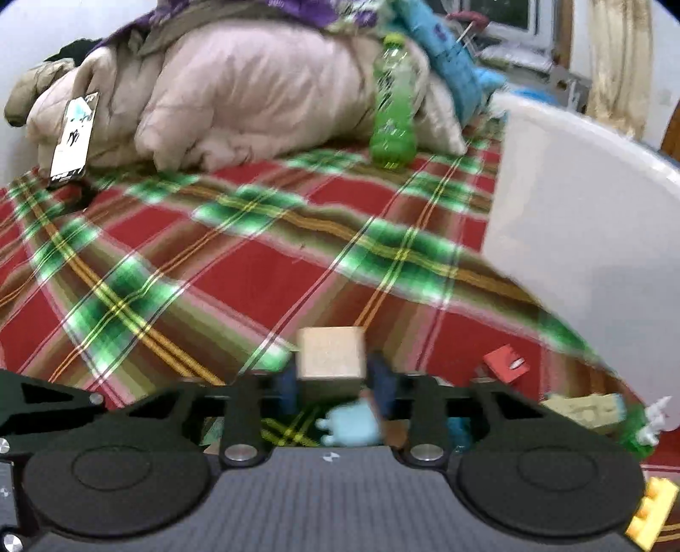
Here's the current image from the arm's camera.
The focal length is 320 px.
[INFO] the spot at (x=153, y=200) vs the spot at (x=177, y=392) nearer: spot at (x=177, y=392)
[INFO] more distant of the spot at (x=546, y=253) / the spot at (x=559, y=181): spot at (x=546, y=253)
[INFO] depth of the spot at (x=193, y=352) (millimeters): 167
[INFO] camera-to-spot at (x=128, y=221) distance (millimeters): 291
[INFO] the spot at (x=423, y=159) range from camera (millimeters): 455
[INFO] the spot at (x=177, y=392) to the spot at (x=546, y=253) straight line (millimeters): 228
